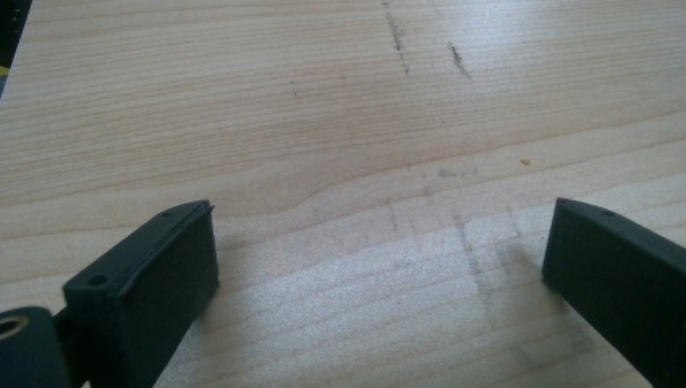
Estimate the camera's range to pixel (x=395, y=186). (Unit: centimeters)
11.1 cm.
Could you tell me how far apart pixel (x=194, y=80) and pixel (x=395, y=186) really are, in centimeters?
8.6 cm.
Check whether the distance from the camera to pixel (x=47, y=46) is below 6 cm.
No.
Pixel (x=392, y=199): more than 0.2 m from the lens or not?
No.
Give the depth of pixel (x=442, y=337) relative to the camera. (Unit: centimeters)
9.0 cm.
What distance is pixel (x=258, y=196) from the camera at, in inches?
4.3 in.
